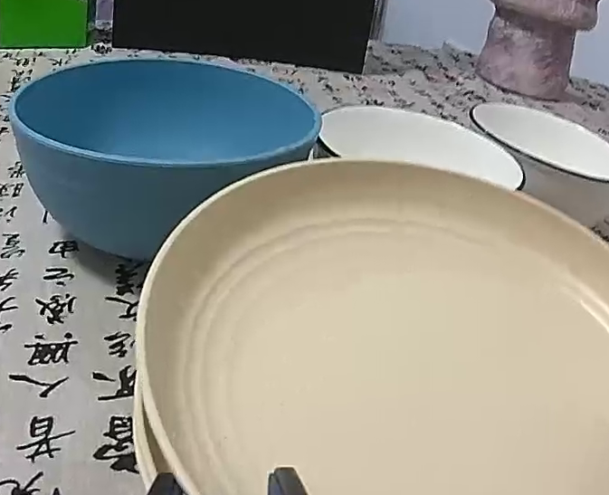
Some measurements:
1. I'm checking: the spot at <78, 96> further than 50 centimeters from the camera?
no
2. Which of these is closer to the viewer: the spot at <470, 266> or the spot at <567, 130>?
the spot at <470, 266>
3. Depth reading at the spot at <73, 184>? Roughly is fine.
27 centimeters
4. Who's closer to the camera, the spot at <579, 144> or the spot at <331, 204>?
the spot at <331, 204>
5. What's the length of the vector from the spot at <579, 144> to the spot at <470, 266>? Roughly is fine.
25 centimeters
